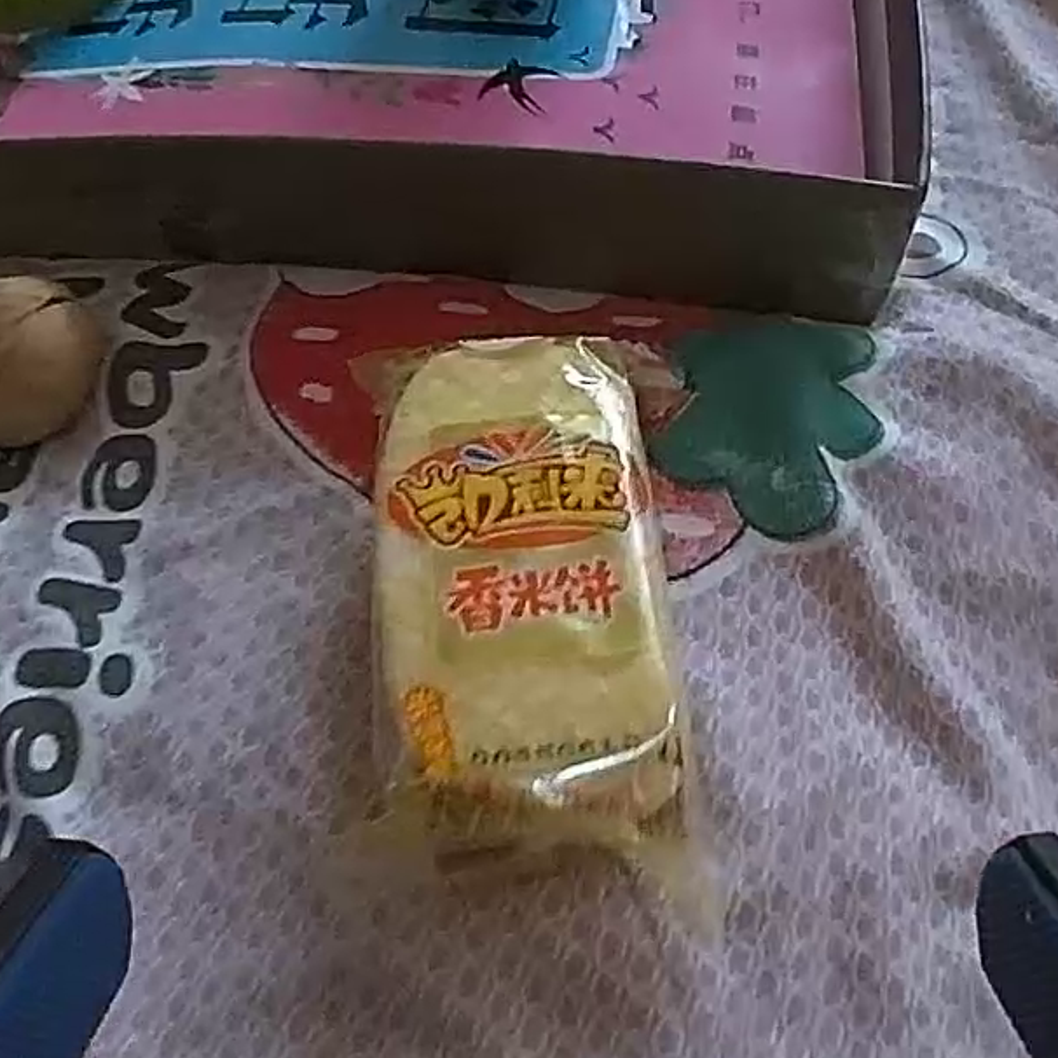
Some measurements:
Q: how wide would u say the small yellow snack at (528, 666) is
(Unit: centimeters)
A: roughly 3.7 cm
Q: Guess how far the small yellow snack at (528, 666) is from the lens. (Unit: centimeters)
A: The camera is 13.1 cm from the small yellow snack at (528, 666).
